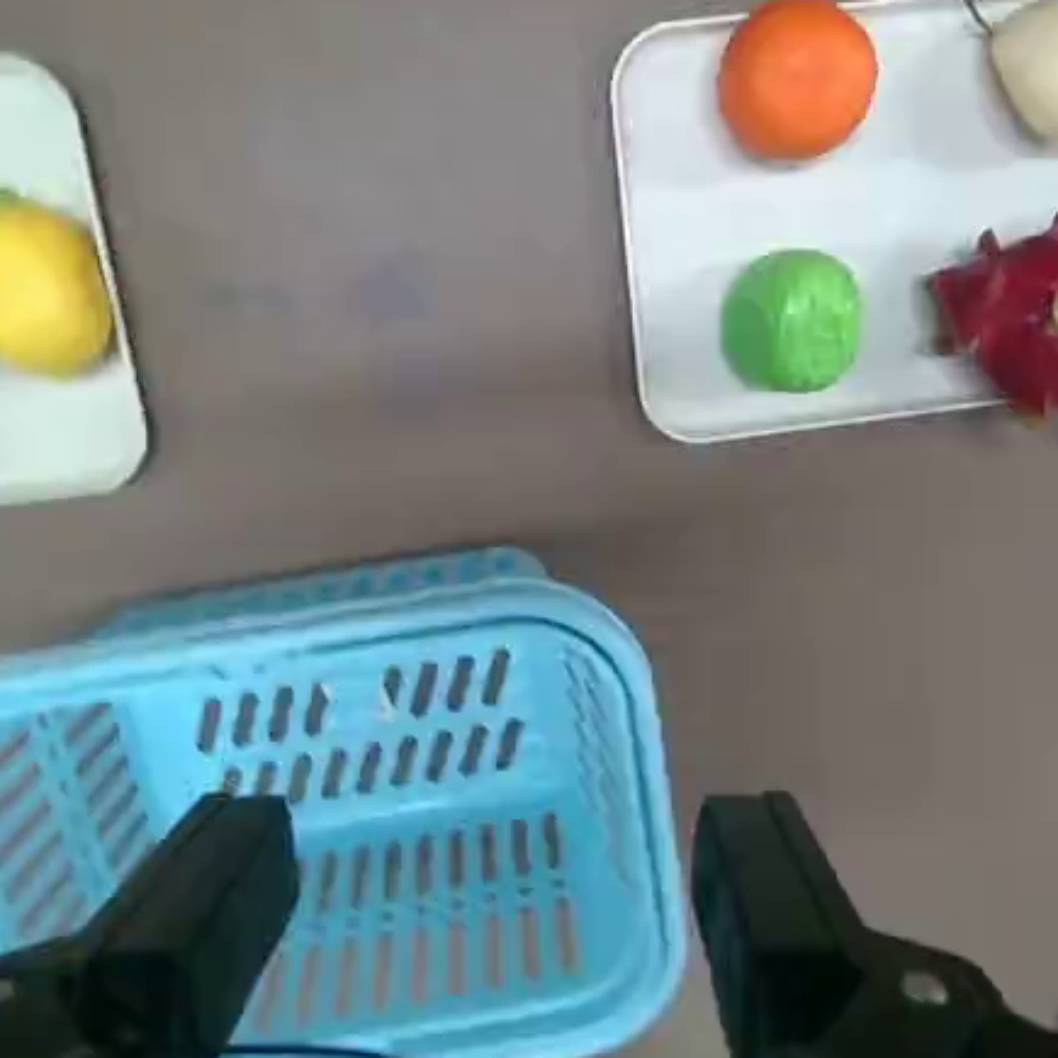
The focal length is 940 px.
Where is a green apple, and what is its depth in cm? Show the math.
Pixel: (791, 322)
Endpoints: (791, 249), (791, 392)
Size in the image = 392 − 249 = 143 px
Real size ≈ 7.2 cm
Distance from the camera = focal length × real size ÷ size in the image = 940 × 7.2 ÷ 143 = 47.3 cm
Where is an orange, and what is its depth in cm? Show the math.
Pixel: (798, 76)
Endpoints: (716, 79), (876, 79)
Size in the image = 876 − 716 = 160 px
Real size ≈ 7.4 cm
Distance from the camera = focal length × real size ÷ size in the image = 940 × 7.4 ÷ 160 = 43.5 cm
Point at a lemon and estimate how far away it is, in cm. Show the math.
Pixel: (35, 288)
Endpoints: (6, 192), (58, 379)
Size in the image = √((58 − 6)² + (379 − 192)²) = 194 px
Real size ≈ 9.0 cm
Distance from the camera = focal length × real size ÷ size in the image = 940 × 9.0 ÷ 194 = 43.6 cm
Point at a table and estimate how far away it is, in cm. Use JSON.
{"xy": [387, 446], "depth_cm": 52.8}
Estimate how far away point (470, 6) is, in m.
0.470
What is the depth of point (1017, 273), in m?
0.464
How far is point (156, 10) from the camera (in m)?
0.459
